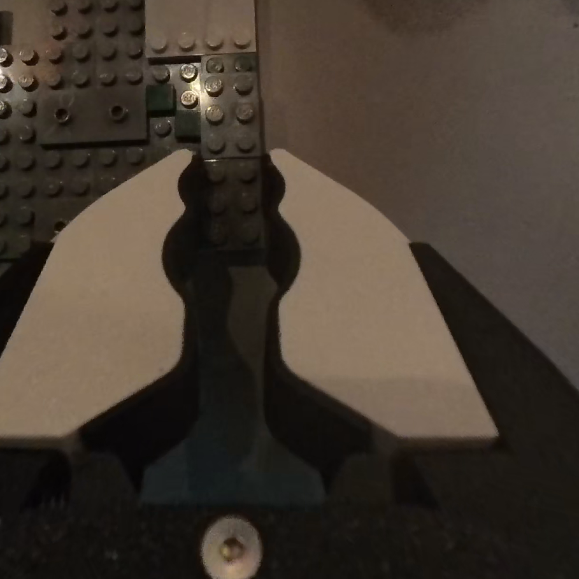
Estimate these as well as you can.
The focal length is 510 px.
The extra depth of point 524,30 over point 47,368 is 76 millimetres.
The extra depth of point 313,118 over point 397,246 is 49 millimetres.
The extra depth of point 326,146 over point 418,304 is 60 millimetres.
The range from the camera to point 288,71 is 145 millimetres.
